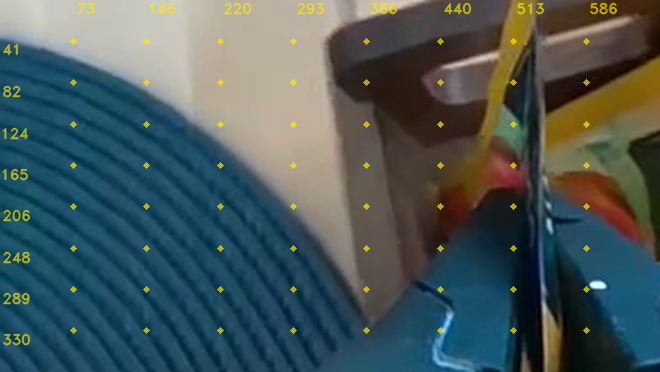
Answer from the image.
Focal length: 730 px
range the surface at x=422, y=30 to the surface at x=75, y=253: 12 cm
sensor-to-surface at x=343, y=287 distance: 18 cm
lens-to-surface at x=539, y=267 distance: 8 cm
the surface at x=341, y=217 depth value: 18 cm
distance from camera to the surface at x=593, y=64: 12 cm
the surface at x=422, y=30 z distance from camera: 13 cm
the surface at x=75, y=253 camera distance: 21 cm
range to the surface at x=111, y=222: 21 cm
